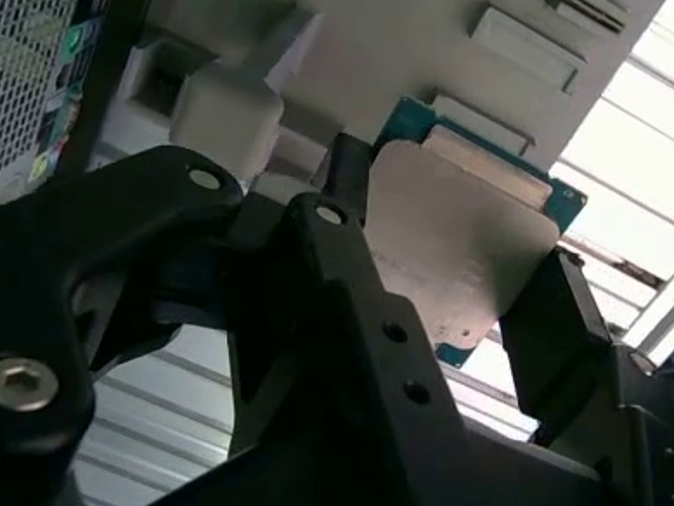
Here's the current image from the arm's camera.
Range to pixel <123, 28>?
34.0 cm.
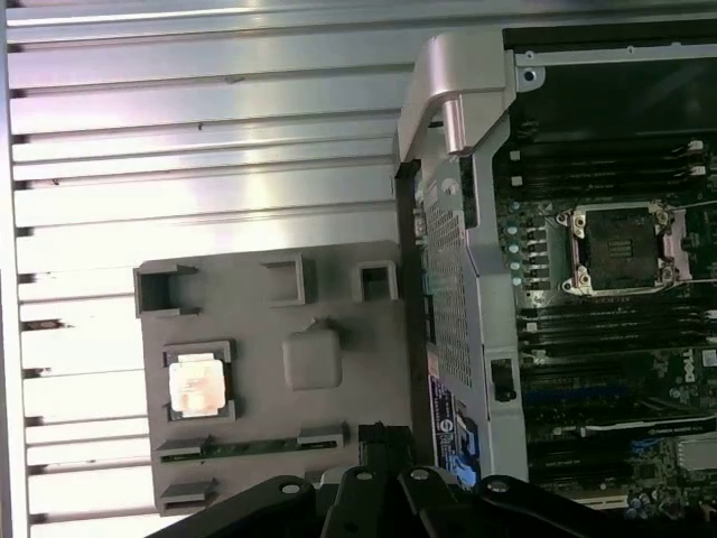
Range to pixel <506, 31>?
21.2 cm.
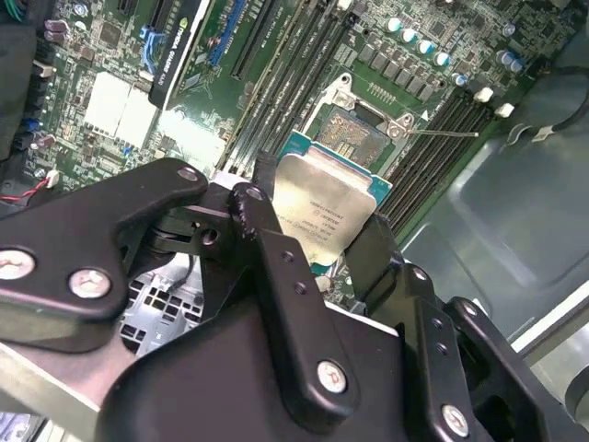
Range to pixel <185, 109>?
27.1 cm.
